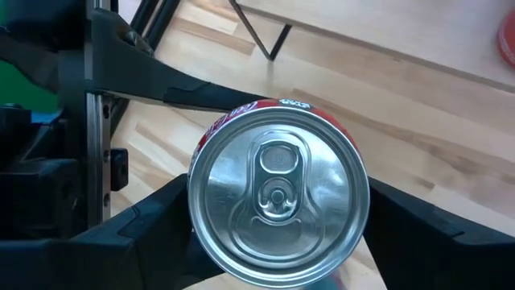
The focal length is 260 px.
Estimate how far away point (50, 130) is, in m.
0.10
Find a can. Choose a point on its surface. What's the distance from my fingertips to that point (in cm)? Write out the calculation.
Where the fingertips would meet: pixel (282, 189), depth ≈ 10.9 cm
Can: pixel (279, 192), depth ≈ 7.9 cm
Forward = object depth − fingertip depth = 7.9 − 10.9 = -3.0 cm
Right of the fingertips ≈ -0.4 cm
Down from the fingertips ≈ -0.4 cm
Straight-line distance = √(forward² + right² + down²) = √((-3.0)² + (-0.4)² + (-0.4)²) = 3.1 cm
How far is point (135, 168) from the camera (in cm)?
49.2
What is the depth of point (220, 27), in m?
0.47
